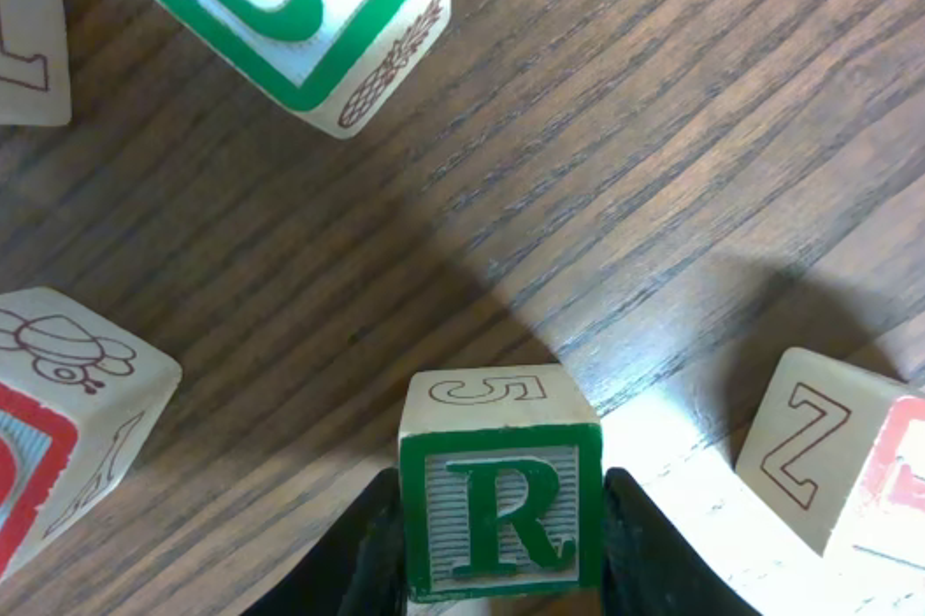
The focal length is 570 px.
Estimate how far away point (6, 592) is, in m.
0.112
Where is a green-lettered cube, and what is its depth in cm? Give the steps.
Location: (501, 425)
Edges: (403, 488), (600, 473)
Size in pixels = √((600 − 403)² + (488 − 473)²) = 198 px
Physical size ≈ 2.8 cm
Distance from the camera = focal length × physical size ÷ size in pixels = 570 × 2.8 ÷ 198 = 8.1 cm
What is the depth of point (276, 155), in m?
0.101
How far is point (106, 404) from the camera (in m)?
0.084
